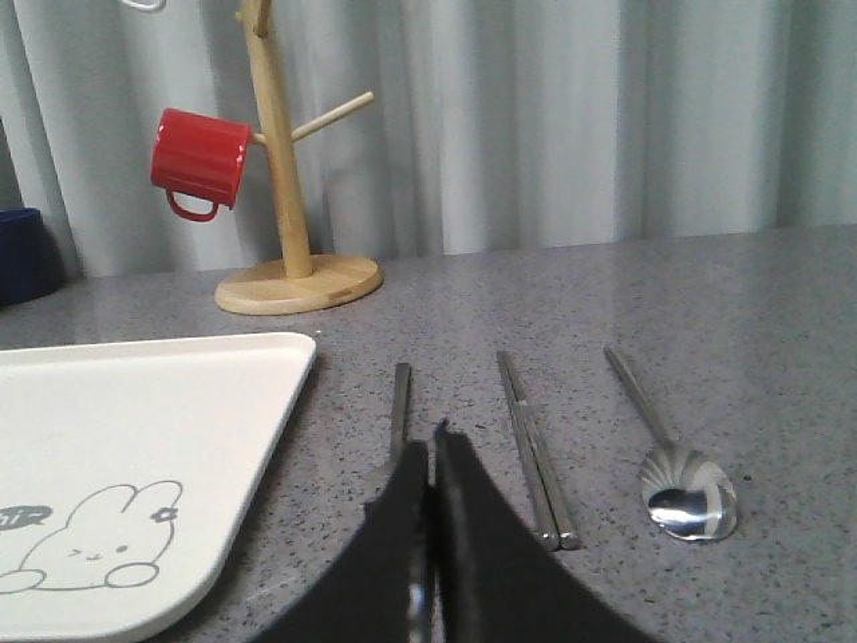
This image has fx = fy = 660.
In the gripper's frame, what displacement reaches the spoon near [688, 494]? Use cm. right 10.6; down 9.9; forward 13.3
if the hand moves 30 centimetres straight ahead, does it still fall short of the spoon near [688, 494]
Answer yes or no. no
